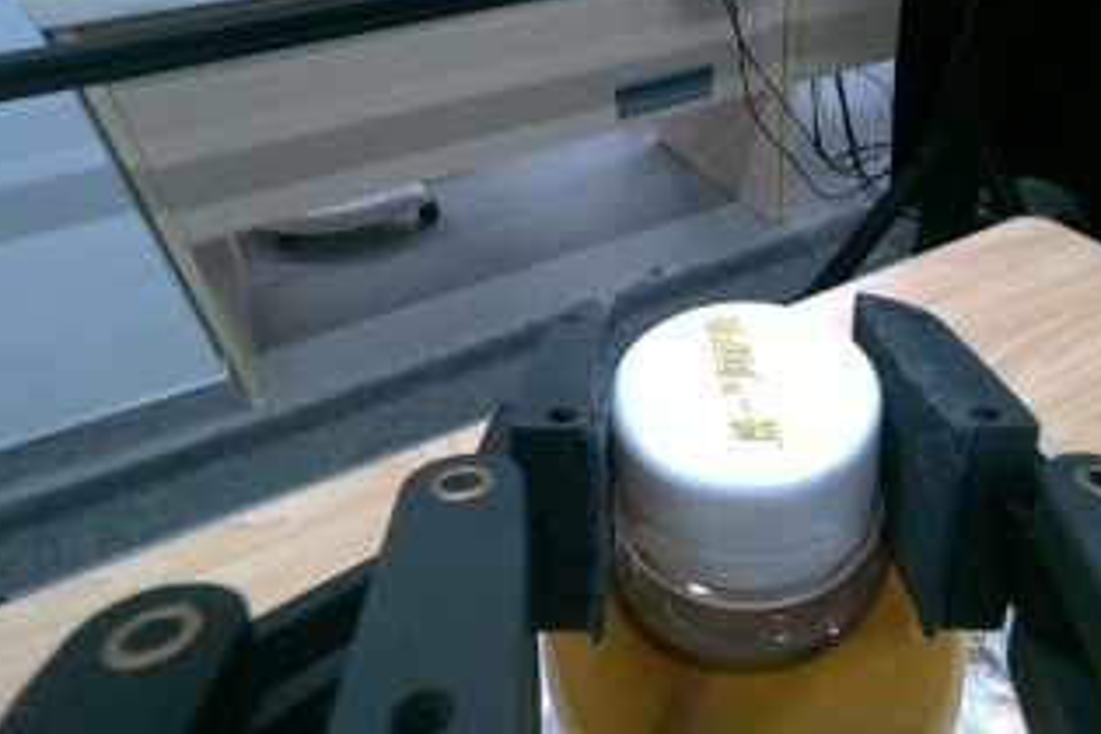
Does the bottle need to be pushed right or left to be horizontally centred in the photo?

Left

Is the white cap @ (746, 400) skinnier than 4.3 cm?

Yes

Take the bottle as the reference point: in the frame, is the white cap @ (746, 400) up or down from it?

Up

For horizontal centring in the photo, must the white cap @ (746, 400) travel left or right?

Left

